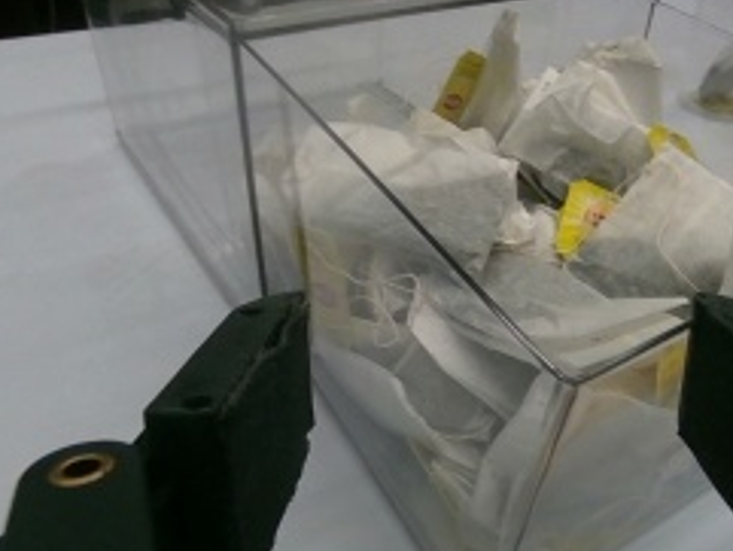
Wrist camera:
Please estimate how far the tea bags located at (430, 196) lies from the surface at (561, 302). Use a full sentence. Answer: The distance of the tea bags located at (430, 196) from the surface at (561, 302) is about 0.045 metres.
If I'm looking through this camera, how far away is the tea bags located at (430, 196)? Use a full sentence. Answer: In camera coordinates, the tea bags located at (430, 196) has a depth of 0.176 metres.
From the camera's point of view, how much farther is the surface at (722, 22) than the surface at (141, 406)? Use a full sentence. Answer: Along the optical axis, the surface at (722, 22) is offset behind the surface at (141, 406) by 0.146 metres.
Is it the case that the surface at (567, 135) is closer to the camera than the surface at (561, 302)? Answer: no
